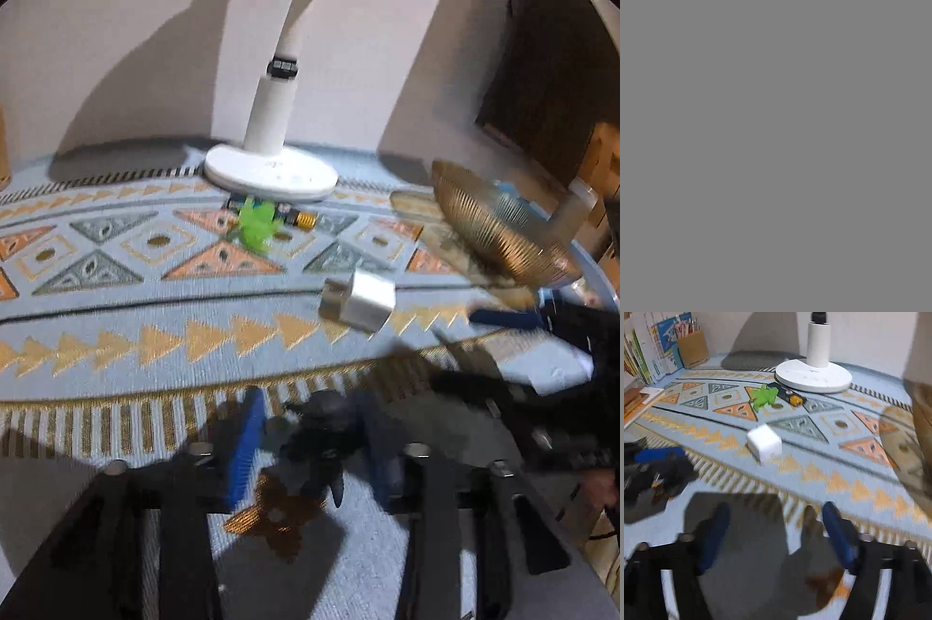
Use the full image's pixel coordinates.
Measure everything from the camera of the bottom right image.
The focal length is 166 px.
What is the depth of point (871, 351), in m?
0.270
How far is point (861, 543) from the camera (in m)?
0.067
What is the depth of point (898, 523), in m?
0.123
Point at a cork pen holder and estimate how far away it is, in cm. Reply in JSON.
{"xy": [692, 348], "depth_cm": 38.4}
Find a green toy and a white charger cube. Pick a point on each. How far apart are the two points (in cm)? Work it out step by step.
Green toy: at (763, 397), depth ≈ 23.7 cm
White charger cube: at (764, 444), depth ≈ 16.2 cm
Gap across the image ≈ 8.0 cm
Depth gap = 23.7 - 16.2 = 7.5 cm
Straight-line distance = √(gap across the image² + depth gap²) = √(8.0² + 7.5²) = 11.0 cm
